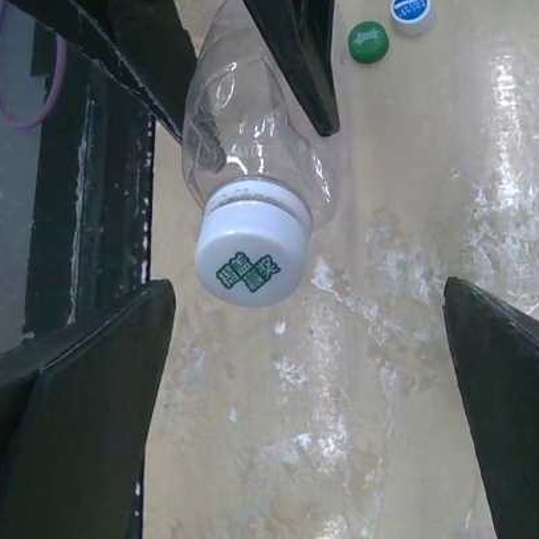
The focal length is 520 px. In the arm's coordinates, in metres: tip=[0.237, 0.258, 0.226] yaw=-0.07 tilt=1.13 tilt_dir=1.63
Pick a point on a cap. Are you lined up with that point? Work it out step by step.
Cap: pixel (253, 253)
Spot straight below the gripper: (306, 291)
Gap right in the picture ≈ -0.009 m
Gap up in the picture ≈ 0.008 m
Picture right, in the arm's axes = (cos(yaw), sin(yaw)) = (cos(-0.07), sin(-0.07)) = (0.998, -0.070)
Picture up, in the arm's axes = (-sin(yaw), cos(yaw)) = (0.070, 0.998)
Move = gap right * picture right + gap up * picture up = -0.009 * (0.998, -0.070) + 0.008 * (0.070, 0.998) = (-0.008, 0.009) m
Target = tip + move = (0.237, 0.258) + (-0.008, 0.009) = (0.229, 0.267) m
Distance to move = sqrt((-0.008)^2 + 0.009^2) = 0.012 m
Lined up (within 0.02 m)? 0.012 < 0.02, so yes
